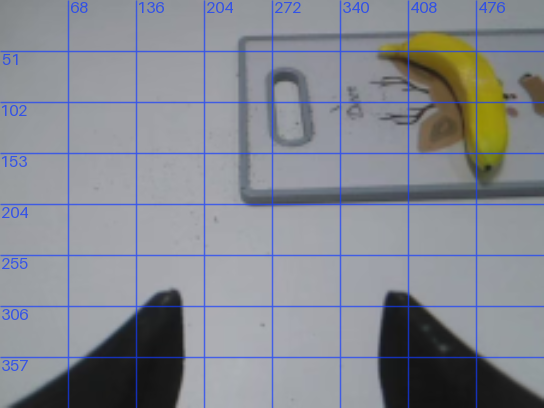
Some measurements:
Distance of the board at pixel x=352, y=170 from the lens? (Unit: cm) around 43.4 centimetres
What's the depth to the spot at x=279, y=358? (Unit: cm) around 33.9 centimetres
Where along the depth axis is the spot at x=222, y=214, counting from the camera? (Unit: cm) around 41.2 centimetres
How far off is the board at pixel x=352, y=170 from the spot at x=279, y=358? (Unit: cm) around 17.5 centimetres
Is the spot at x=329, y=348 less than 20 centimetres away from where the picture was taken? no
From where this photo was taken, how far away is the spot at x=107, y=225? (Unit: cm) around 40.8 centimetres
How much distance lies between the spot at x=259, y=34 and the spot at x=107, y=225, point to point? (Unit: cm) around 28.5 centimetres
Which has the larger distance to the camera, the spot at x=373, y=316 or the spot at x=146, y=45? the spot at x=146, y=45
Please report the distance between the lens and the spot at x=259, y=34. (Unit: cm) around 56.4 centimetres
